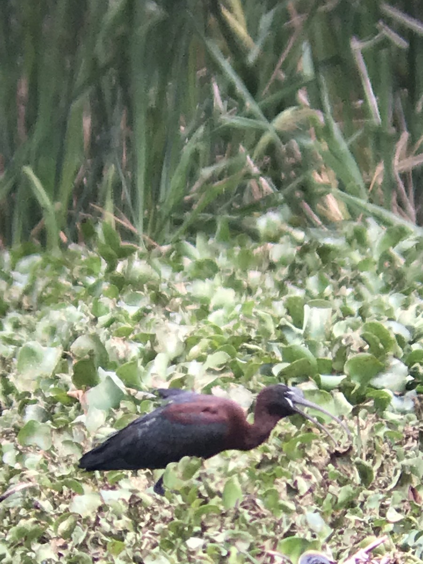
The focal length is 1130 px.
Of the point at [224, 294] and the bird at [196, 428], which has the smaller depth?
The bird at [196, 428].
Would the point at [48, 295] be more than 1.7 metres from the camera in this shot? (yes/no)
Yes.
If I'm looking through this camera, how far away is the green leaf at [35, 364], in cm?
211.3 centimetres.
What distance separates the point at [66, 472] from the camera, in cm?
187.8 centimetres.
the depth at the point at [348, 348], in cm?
213.0 centimetres.
